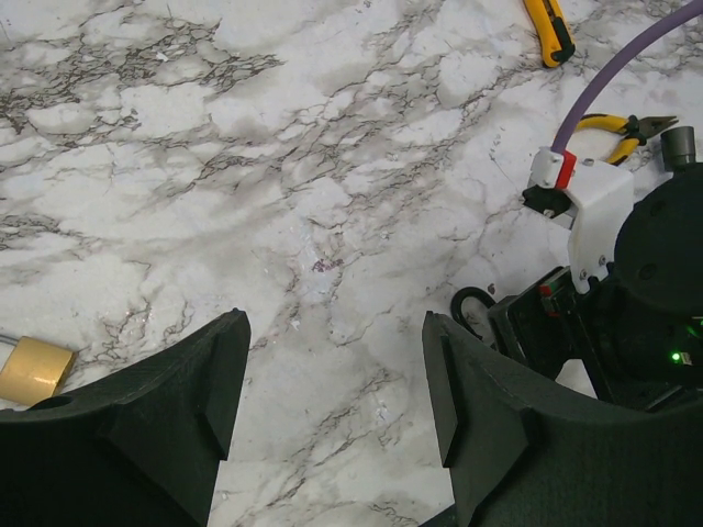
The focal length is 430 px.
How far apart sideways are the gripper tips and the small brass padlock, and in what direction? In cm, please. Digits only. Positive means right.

-18.4

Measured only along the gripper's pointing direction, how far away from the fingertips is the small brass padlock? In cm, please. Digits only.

3.5

